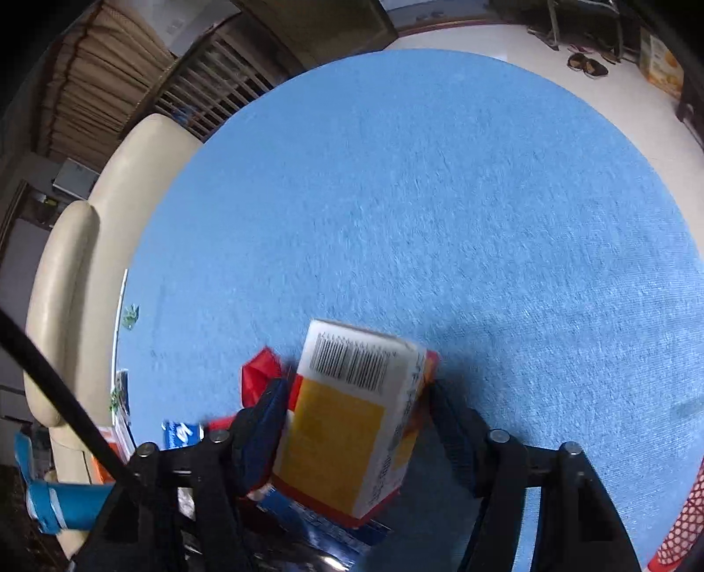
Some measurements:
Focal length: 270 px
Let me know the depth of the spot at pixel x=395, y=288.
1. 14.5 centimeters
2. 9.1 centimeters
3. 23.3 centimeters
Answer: 1
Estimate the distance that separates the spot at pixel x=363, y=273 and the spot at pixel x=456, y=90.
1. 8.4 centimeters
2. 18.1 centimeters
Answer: 2
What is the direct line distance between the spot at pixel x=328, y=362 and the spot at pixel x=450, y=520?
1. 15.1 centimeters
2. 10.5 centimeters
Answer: 2
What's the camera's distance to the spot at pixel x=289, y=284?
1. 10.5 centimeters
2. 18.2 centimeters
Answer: 2
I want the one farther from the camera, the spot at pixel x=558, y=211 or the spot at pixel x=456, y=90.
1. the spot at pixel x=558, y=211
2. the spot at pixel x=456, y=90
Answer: 2
